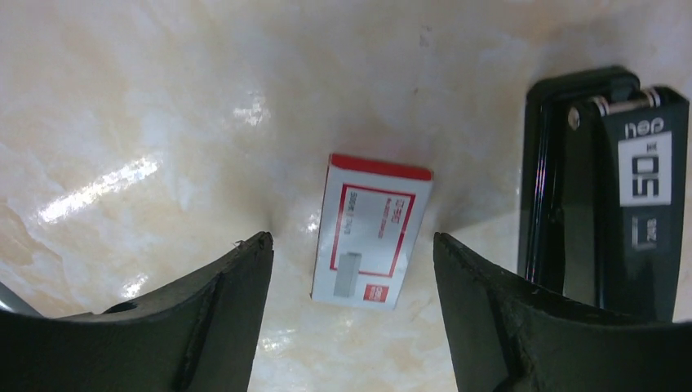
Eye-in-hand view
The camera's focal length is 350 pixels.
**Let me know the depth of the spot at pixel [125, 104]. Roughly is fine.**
Somewhere near 13 cm.

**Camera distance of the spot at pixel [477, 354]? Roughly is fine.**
About 10 cm from the camera.

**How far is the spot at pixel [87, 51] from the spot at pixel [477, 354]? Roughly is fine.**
They're about 16 cm apart.

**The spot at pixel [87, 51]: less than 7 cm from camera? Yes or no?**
No

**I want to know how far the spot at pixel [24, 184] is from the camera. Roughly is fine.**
Roughly 15 cm.

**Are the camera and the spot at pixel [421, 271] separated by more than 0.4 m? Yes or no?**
No

